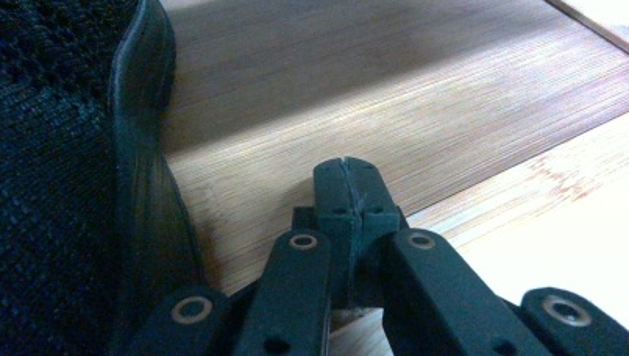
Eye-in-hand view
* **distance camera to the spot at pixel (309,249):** 0.07 meters
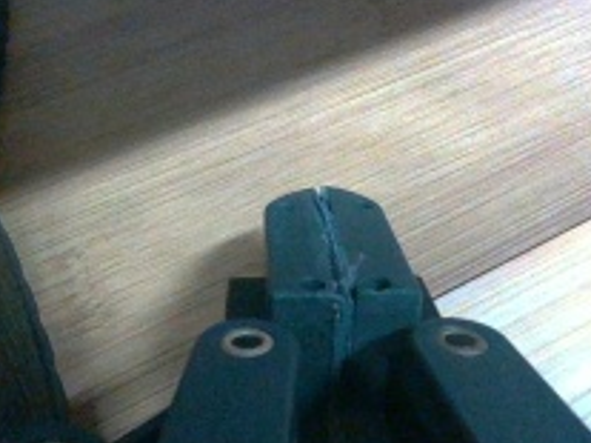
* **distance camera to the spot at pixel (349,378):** 0.08 meters
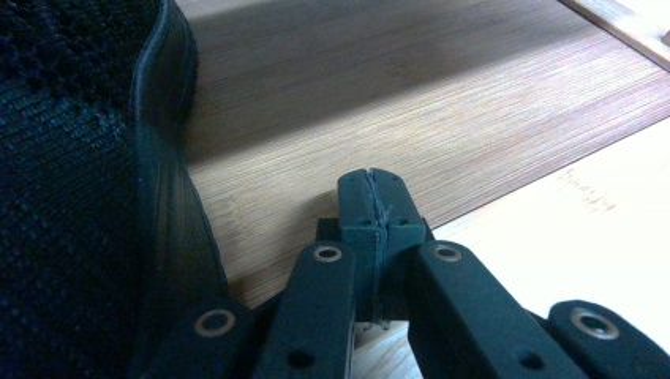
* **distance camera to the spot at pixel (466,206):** 0.12 meters
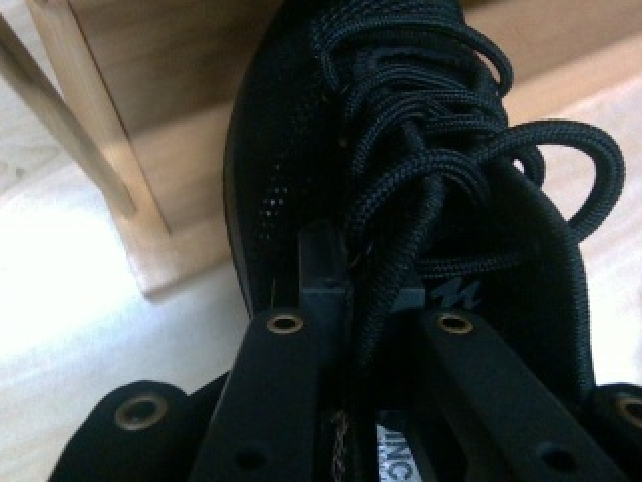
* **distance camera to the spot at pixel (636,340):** 0.21 meters
